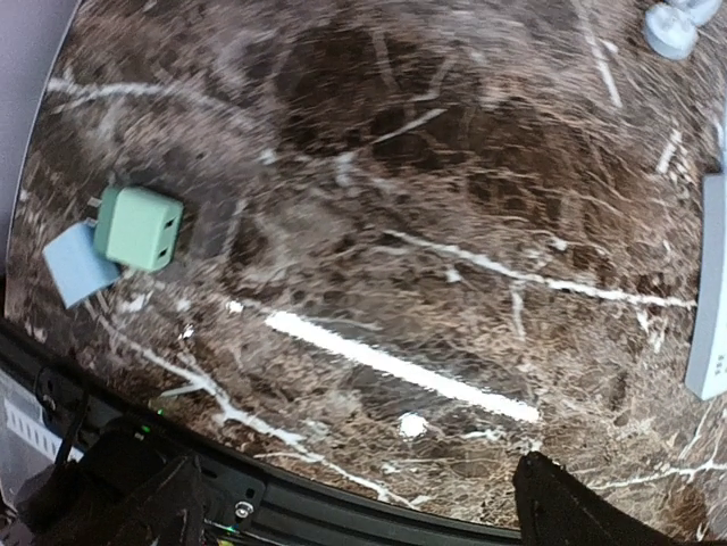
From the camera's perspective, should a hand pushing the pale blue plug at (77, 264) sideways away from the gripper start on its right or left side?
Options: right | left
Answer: right
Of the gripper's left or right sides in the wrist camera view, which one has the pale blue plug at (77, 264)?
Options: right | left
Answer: left
